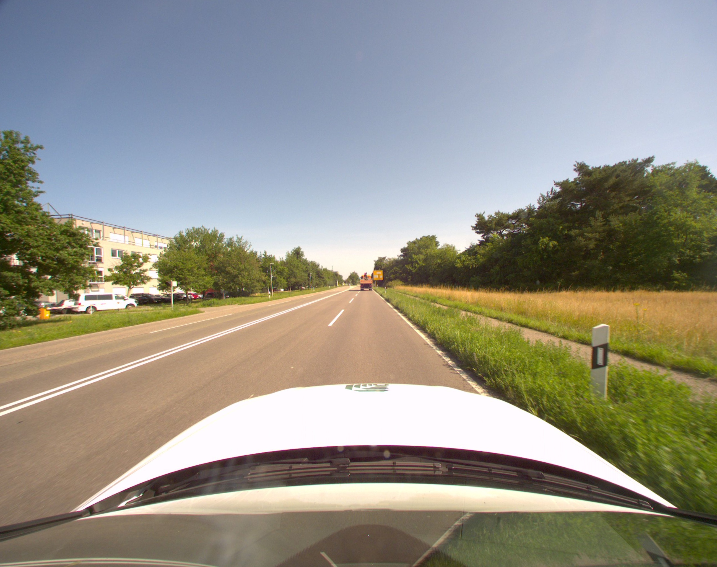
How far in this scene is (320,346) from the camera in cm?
656

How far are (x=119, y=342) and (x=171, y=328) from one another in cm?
249

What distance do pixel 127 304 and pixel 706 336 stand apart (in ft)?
131

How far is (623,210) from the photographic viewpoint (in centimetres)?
3701

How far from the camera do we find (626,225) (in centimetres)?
3129

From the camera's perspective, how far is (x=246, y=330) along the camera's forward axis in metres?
8.83

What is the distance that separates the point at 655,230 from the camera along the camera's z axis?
92.4 ft

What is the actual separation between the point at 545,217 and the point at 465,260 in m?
13.4

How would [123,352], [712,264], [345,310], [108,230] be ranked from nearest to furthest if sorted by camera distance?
[123,352]
[345,310]
[712,264]
[108,230]

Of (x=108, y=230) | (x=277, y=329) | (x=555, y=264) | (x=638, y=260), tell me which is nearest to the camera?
(x=277, y=329)

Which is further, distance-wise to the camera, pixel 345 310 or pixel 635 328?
pixel 345 310

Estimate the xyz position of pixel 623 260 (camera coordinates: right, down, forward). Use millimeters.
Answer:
(30520, -2415, 31433)

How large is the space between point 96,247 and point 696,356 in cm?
2548

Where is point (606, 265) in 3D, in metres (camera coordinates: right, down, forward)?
(27.65, -1.89, 30.59)

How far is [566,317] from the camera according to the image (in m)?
9.02

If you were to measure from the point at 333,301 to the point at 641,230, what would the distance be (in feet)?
105

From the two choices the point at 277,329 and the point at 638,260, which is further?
the point at 638,260

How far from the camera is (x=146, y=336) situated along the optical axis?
349 inches

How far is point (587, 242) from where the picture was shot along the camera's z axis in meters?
31.2

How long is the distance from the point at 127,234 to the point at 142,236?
3.48 m

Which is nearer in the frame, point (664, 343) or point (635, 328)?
point (664, 343)

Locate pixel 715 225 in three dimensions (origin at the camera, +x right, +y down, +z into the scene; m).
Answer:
(34.07, -5.39, 25.99)

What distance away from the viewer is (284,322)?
1059 cm
